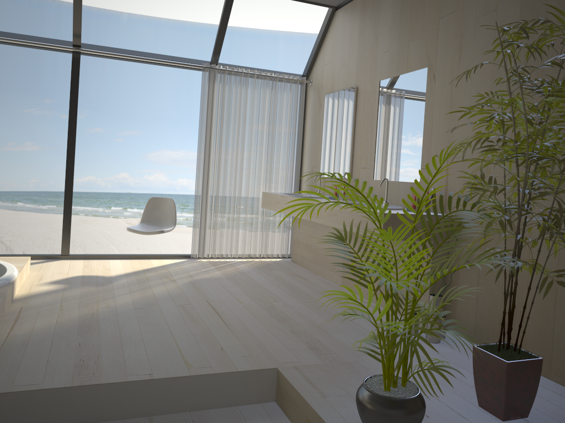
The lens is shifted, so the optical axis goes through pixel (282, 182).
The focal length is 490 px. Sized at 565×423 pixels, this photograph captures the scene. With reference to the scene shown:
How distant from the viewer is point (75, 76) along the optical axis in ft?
15.8

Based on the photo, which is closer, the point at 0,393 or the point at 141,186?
the point at 0,393

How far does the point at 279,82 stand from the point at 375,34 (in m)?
1.46

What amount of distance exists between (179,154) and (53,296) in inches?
469

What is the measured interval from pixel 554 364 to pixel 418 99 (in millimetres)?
2010

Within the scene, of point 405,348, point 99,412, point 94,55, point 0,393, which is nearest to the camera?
point 405,348

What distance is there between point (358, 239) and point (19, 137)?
1244cm

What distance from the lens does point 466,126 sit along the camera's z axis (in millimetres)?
3218

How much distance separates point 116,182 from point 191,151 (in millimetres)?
2439

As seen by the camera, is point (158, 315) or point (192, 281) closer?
point (158, 315)

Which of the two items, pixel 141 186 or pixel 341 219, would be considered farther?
pixel 141 186

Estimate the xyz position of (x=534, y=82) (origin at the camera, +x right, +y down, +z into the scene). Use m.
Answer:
(1.10, -0.44, 2.13)

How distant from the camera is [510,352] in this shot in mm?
2129

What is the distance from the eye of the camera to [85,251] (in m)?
14.5

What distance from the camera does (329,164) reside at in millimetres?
5000

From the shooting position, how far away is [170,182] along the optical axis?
1517 centimetres

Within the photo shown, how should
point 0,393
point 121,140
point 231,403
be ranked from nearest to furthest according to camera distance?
point 0,393 → point 231,403 → point 121,140

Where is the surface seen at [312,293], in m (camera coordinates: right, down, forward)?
(0.25, 0.93, 4.07)

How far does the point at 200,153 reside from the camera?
5.18 metres

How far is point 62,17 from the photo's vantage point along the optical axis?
14.0 meters

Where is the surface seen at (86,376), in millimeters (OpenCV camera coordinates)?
(-898, 890, 2235)

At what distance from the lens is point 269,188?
549cm

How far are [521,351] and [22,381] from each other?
86.4 inches
